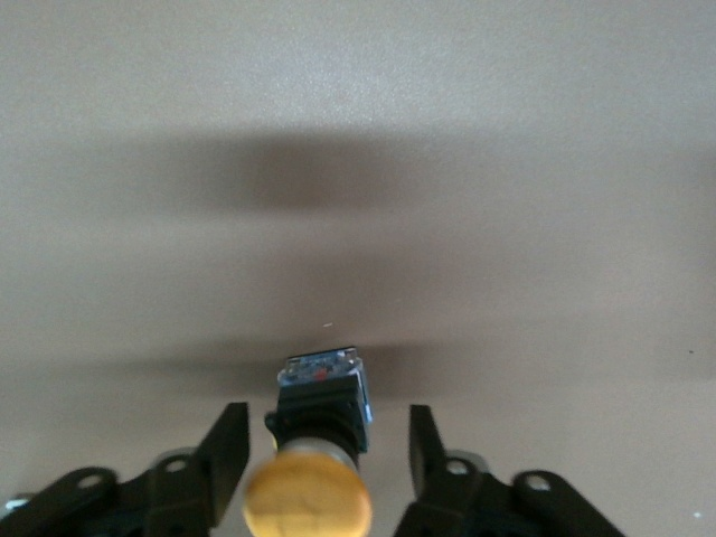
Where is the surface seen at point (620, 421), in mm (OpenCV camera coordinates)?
(130, 76, 215)

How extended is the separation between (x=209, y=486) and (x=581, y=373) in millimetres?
171

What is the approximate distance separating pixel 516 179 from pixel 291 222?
0.094m

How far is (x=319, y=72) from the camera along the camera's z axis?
163 millimetres

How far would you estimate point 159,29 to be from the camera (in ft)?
0.511

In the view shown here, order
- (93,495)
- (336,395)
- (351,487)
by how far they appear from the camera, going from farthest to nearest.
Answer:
(336,395) > (351,487) > (93,495)

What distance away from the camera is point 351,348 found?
7.63 inches

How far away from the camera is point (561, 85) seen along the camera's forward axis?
0.169m

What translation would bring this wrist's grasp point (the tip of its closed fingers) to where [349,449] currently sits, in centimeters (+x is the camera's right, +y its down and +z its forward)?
(0.7, 0.0, -2.0)

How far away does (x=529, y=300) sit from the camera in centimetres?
19.4

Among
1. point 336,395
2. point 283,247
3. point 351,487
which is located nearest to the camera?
point 351,487

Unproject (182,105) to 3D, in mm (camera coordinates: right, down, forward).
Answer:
(-68, -63, 163)

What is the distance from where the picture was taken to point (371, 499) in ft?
0.718

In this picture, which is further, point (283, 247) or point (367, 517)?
point (283, 247)

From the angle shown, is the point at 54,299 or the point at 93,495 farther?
the point at 54,299

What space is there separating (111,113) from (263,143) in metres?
0.058

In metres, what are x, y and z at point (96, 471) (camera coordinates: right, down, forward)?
(-0.068, 0.052, 0.111)

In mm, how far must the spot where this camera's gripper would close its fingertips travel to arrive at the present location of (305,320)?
48

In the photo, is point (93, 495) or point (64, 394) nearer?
point (93, 495)

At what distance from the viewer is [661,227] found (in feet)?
0.617

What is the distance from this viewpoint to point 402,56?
0.163 meters

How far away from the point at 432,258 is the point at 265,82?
0.317 ft

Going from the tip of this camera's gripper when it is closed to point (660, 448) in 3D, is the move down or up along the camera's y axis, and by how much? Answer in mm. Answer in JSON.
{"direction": "down", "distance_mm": 32}

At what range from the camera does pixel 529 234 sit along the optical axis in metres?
0.185

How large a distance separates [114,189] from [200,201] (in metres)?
0.034

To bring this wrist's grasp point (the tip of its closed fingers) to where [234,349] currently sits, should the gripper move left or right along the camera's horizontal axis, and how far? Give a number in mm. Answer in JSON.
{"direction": "left", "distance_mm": 45}

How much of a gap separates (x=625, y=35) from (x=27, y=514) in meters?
0.240
